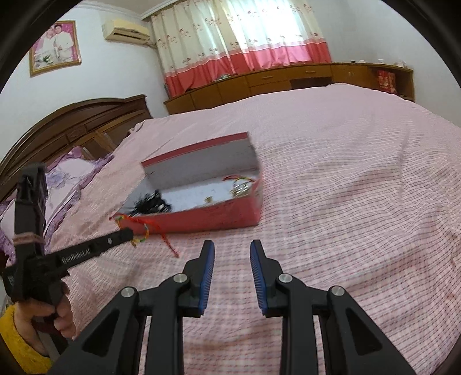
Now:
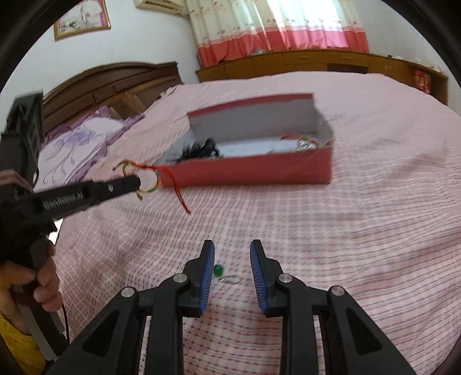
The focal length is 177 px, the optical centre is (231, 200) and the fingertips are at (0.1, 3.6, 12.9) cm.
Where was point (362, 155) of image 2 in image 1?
[297, 188]
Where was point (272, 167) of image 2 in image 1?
[202, 218]
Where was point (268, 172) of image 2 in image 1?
[198, 222]
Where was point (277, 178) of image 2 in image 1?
[208, 227]
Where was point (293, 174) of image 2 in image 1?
[220, 222]
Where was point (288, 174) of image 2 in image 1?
[217, 223]
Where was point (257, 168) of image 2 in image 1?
[189, 221]
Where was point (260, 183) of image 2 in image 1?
[198, 231]
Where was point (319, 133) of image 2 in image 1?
[258, 170]
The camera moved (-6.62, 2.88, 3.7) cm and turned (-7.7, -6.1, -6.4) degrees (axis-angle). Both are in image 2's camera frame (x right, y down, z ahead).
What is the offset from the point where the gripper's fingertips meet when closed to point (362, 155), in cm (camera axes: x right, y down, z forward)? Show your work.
In image 1: (297, 188)
Lens distortion: too large to triangulate
Depth by eye ≈ 20.8 cm
Right of the camera ≈ 19.8 cm
Down from the camera ≈ -6.7 cm
Offset = (right, down, depth) − fingertips = (19.8, -6.7, 20.8) − (0.1, 3.6, 12.9) = (19.7, -10.3, 7.9) cm
Would closing now pinch that exact spot? no
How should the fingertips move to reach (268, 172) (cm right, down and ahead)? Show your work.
In image 1: (198, 222)
Lens distortion: small
Without the rotation = (198, 222) rotated by (7.7, 6.1, 6.4) degrees = (216, 195)
Disparity in x = 216 − 268 = -52 px
Pixels from centre = 216 − 231 = -15 px
Depth = (focal length × move right − pixels from centre × move ahead) / disparity = (177 × (-6.62) − (-15) × 3.7) / (-52) = (-1171.74 − (-55.5)) / (-52) = -1116.24 / (-52) = 21.5 cm
Right of the camera ≈ 4.6 cm
Down from the camera ≈ -3.5 cm
Offset = (right, down, depth) − fingertips = (4.6, -3.5, 21.5) − (0.1, 3.6, 12.9) = (4.5, -7.1, 8.6) cm
Would closing now pinch that exact spot? no
